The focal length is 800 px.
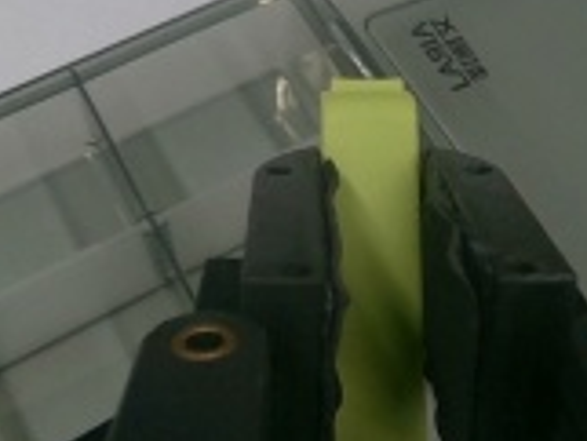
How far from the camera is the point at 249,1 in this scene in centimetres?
21.3

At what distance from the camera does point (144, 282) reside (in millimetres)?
209

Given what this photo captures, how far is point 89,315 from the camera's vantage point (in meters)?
0.21

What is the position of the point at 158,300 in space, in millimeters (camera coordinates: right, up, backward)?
(-37, -21, -218)

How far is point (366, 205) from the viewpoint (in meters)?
0.09

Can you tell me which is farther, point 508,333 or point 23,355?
point 23,355

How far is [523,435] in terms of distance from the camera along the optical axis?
7.6 centimetres

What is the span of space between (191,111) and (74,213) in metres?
0.05

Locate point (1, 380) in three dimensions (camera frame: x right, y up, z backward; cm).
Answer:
(-7.5, -4.1, -20.8)

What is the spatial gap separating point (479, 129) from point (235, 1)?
0.08m

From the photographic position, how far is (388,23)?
238mm

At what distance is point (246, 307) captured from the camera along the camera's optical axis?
0.237ft

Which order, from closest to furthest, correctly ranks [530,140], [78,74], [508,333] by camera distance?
[508,333] → [78,74] → [530,140]

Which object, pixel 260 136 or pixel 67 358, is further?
pixel 260 136

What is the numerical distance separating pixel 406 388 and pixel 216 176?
0.504ft

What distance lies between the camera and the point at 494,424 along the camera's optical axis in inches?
2.97

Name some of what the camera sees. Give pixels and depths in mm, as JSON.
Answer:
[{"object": "divided tray", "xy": [60, 220], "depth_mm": 226}, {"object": "flat yellow-green strip", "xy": [373, 275], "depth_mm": 89}]

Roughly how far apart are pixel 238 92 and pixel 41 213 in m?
0.07
